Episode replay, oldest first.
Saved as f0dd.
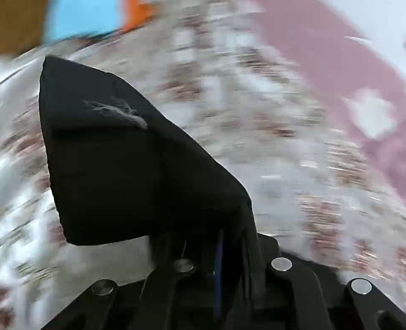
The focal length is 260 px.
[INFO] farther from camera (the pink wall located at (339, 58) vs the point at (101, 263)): the pink wall located at (339, 58)
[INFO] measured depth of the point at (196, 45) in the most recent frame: 71 centimeters
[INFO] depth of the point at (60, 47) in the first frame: 45 centimeters
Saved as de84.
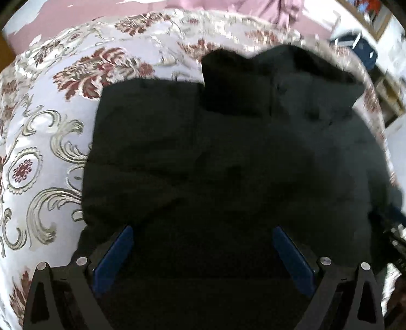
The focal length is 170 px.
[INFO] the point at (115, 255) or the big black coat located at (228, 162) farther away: the big black coat located at (228, 162)
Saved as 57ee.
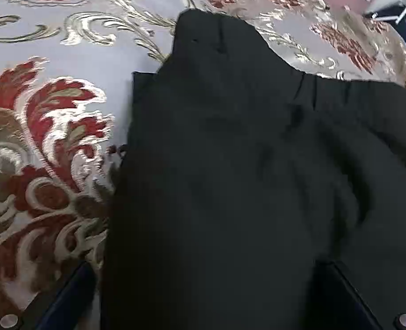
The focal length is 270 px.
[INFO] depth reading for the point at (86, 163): 13 centimeters
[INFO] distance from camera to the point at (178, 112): 14 centimeters
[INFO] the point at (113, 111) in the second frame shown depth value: 16 centimeters
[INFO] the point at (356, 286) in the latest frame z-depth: 8 centimeters
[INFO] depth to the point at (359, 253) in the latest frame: 12 centimeters
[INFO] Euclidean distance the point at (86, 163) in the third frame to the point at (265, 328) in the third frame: 11 centimeters
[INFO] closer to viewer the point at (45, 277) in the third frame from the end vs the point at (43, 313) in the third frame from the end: the point at (43, 313) in the third frame from the end
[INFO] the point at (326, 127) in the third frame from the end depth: 78 centimeters
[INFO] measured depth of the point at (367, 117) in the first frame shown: 94 centimeters
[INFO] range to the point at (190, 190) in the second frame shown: 14 centimeters
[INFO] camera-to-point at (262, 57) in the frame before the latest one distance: 17 centimeters
